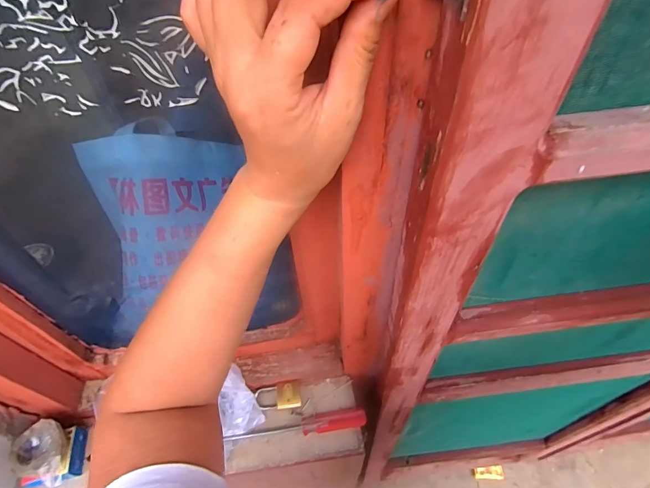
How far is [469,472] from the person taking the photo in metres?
1.264

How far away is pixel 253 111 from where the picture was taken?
0.159 metres

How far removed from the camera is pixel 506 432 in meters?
1.015

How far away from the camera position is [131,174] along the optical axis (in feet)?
1.439

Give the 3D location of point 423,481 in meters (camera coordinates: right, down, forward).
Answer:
(0.359, 0.866, 1.316)

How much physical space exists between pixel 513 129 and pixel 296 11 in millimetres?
113

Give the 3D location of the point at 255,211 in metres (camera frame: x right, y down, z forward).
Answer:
(-0.043, -0.020, 0.223)

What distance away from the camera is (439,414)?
3.314 ft

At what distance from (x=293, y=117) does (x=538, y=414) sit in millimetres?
1096

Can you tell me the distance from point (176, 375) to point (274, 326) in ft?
0.810

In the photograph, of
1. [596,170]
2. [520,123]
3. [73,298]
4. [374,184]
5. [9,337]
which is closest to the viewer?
[520,123]

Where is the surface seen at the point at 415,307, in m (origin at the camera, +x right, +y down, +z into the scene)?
(0.077, 0.054, 0.306)

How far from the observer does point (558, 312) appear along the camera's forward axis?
0.364 metres

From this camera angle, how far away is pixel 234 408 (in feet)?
1.633

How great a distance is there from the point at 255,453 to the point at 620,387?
30.78 inches

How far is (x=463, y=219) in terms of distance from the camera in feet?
0.736

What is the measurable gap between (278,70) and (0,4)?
16.5 centimetres

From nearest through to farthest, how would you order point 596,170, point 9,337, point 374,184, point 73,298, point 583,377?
1. point 596,170
2. point 374,184
3. point 9,337
4. point 583,377
5. point 73,298

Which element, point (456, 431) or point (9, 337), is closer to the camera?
point (9, 337)

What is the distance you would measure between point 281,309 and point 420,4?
51.0 centimetres

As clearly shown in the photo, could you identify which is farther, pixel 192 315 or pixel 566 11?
pixel 192 315

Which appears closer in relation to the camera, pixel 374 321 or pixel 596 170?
pixel 596 170

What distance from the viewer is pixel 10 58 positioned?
0.684 ft
